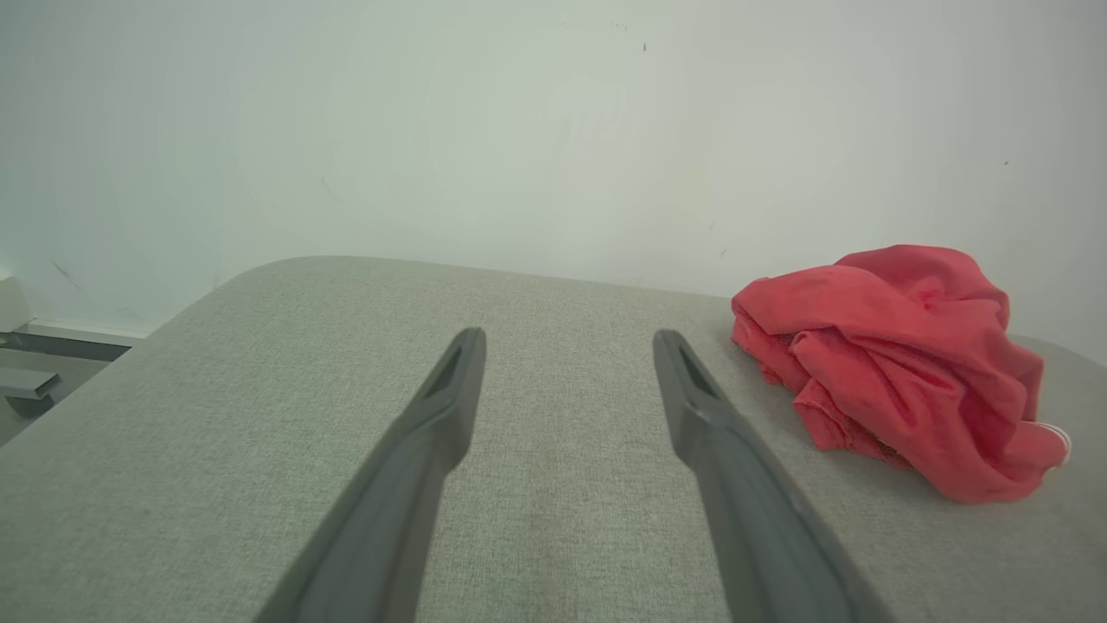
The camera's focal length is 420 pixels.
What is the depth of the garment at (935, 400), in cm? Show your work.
True span ≈ 18.2 cm
Edges: (829, 265), (1013, 499)
Span in pixels = sqrt((1013 - 829)^2 + (499 - 265)^2) = 298 px
Depth = focal length * true span / span in pixels = 420 * 18.2 / 298 = 25.7 cm
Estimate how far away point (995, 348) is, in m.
0.221
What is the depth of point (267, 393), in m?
0.266
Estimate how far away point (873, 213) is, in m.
0.623
